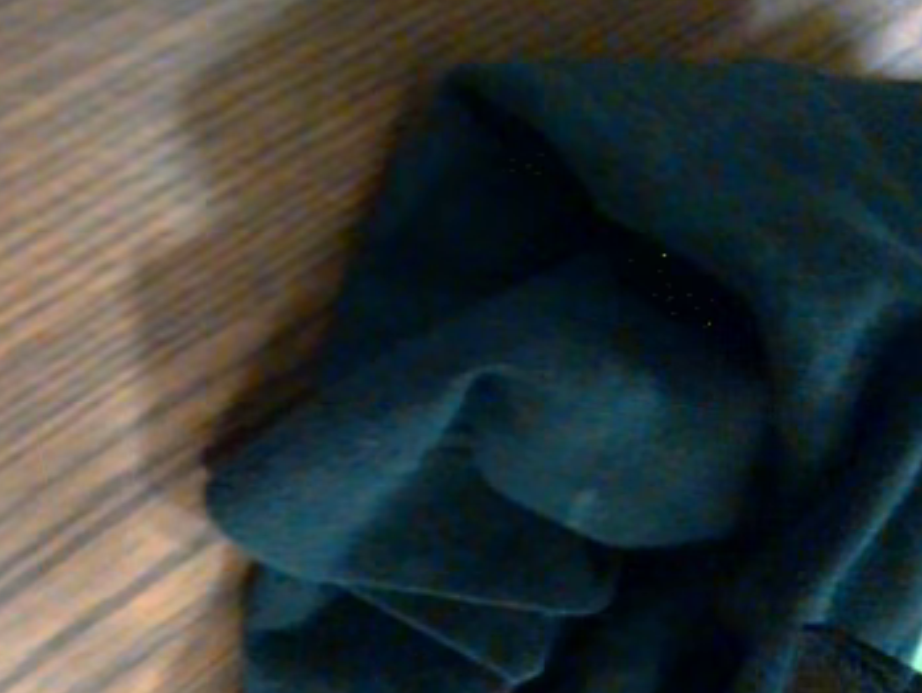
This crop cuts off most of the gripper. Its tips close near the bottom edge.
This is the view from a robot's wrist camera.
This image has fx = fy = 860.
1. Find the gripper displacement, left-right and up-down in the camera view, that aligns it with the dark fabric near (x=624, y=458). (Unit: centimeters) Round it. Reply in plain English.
3 cm to the right and 1 cm up in the end effector's frame.
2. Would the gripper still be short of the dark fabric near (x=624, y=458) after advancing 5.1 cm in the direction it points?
Nope.
